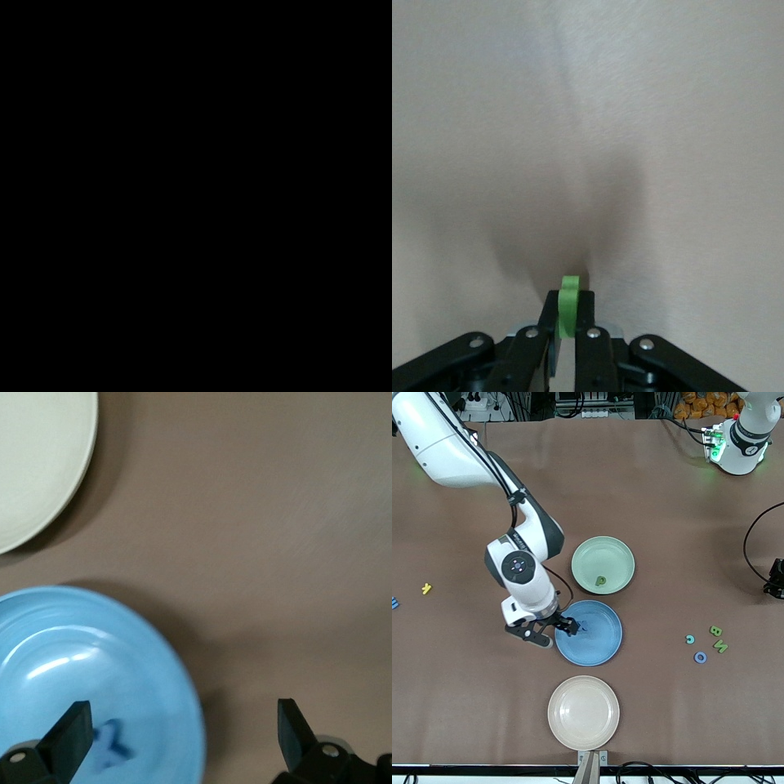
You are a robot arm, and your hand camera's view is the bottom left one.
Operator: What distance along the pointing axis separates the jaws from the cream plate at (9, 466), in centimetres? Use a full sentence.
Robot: In the pointing direction, the distance still to close between the jaws and the cream plate at (9, 466) is 7.5 cm.
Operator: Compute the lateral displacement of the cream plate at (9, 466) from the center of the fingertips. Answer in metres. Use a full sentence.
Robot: The horizontal offset in the image from the tool tip to the cream plate at (9, 466) is 0.128 m to the left.
